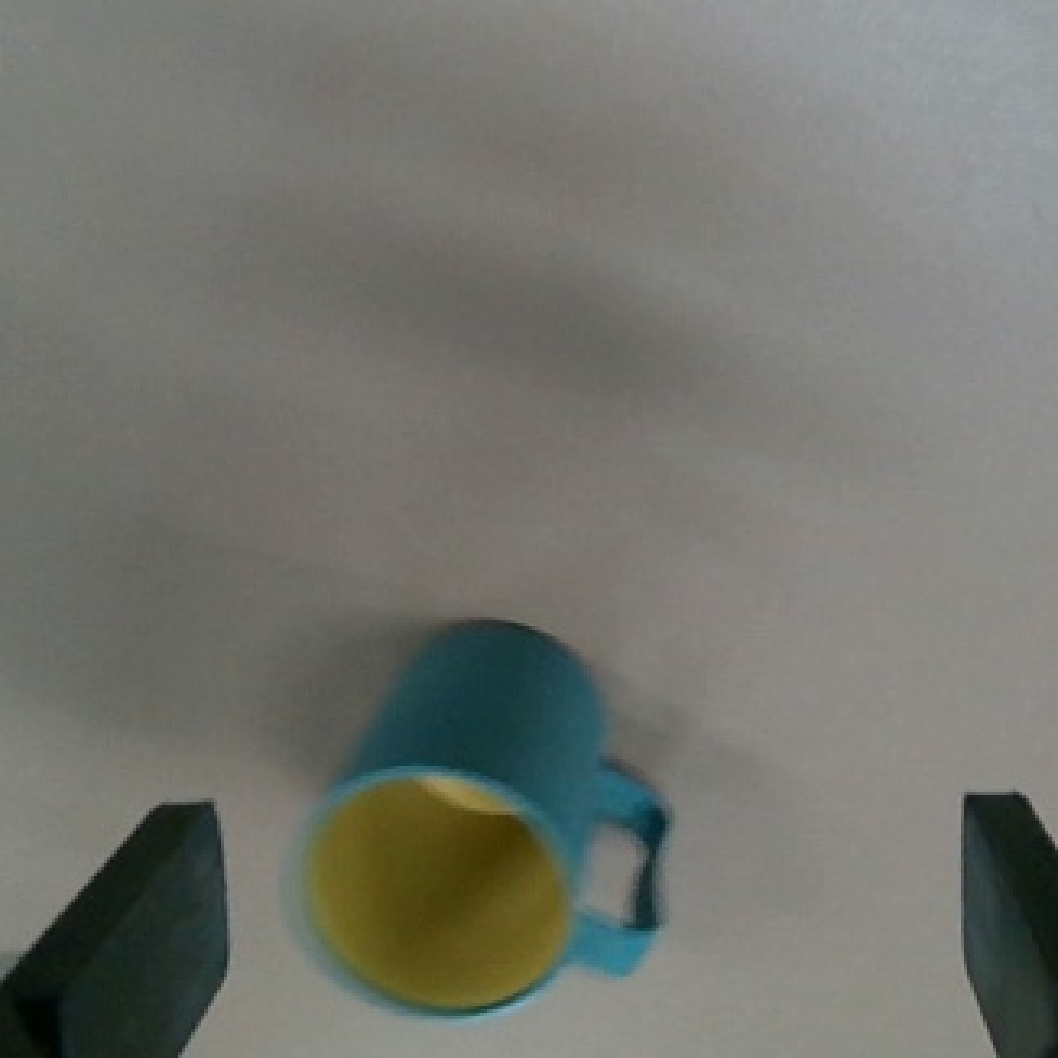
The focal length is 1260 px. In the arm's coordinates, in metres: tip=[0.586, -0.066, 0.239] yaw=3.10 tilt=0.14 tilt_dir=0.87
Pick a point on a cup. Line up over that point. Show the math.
Cup: at (455, 845)
Going straight down, the gripper lands at: (699, 379)
Error right in the picture ≈ -0.081 m
Error up in the picture ≈ -0.153 m
Picture right, in the arm's axes = (cos(yaw), sin(yaw)) = (cos(3.10), sin(3.10)) = (-0.999, 0.042)
Picture up, in the arm's axes = (-sin(yaw), cos(yaw)) = (-0.042, -0.999)
Move = error right × picture right + error up × picture up = -0.081 × (-0.999, 0.042) + (-0.153) × (-0.042, -0.999) = (0.087, 0.149) m
Target = tip + move = (0.586, -0.066) + (0.087, 0.149) = (0.673, 0.083) m
Distance to move = √(0.087² + 0.149²) = 0.173 m
Lined up to begin with (within 0.02 m)? 0.173 ≥ 0.02, so no
